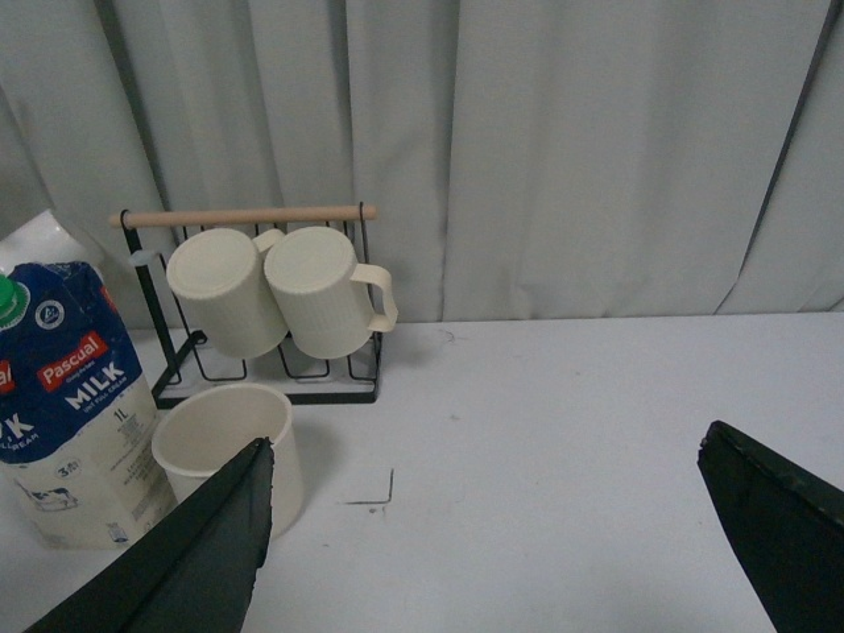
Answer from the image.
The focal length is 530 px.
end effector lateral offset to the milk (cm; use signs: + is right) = -21.8
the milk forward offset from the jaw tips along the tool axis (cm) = 16.2
